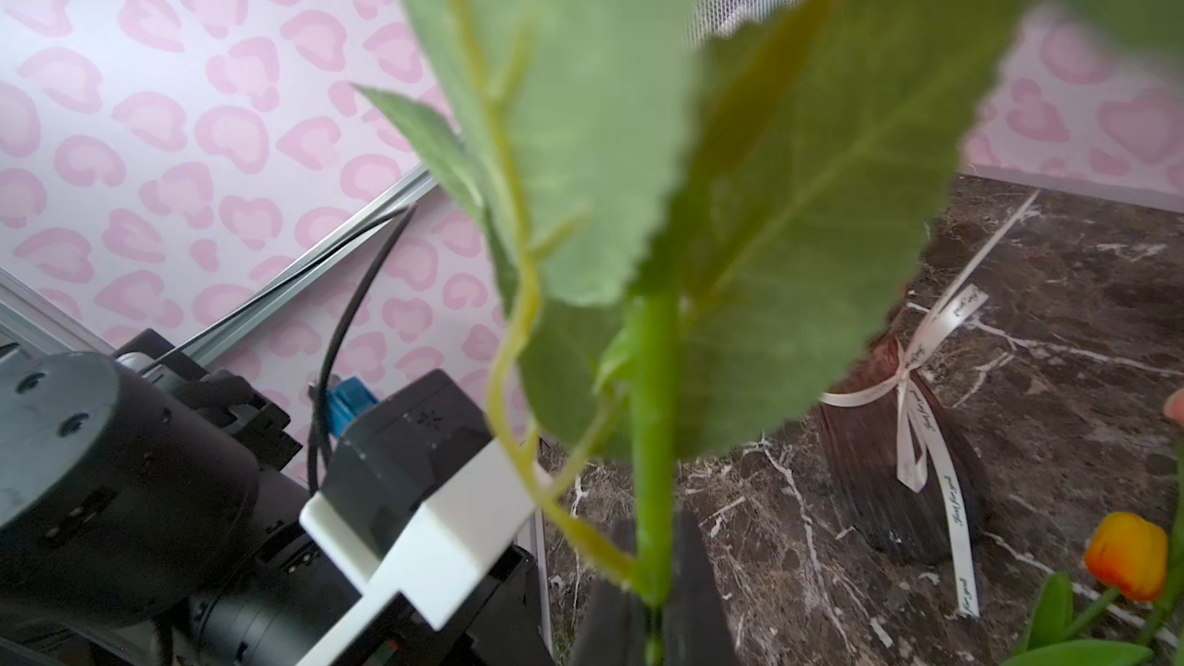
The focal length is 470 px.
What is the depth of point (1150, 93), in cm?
42.8
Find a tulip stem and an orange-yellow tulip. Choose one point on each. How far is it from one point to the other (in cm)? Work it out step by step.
Tulip stem: at (1103, 601), depth ≈ 27.8 cm
Orange-yellow tulip: at (1126, 552), depth ≈ 27.4 cm
Gap in the image plane ≈ 3.1 cm
Depth gap = 27.8 − 27.4 = 0.4 cm
Total distance = √(gap in the image plane² + depth gap²) = √(3.1² + 0.4²) = 3.1 cm
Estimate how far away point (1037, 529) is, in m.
0.326
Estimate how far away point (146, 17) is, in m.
0.484
